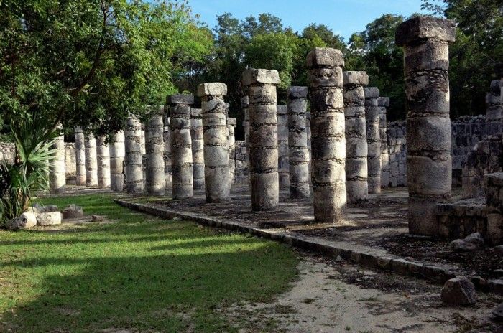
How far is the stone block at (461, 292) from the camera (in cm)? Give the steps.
Opposite edges: (440, 295), (476, 295)
Physical span: about 36.3 cm
Span in the image = 476 - 440 = 36 px
Focal length: about 540 px
Distance from the camera = focal length * physical span / span in the image = 540 * 36.3 / 36 = 544.5 cm
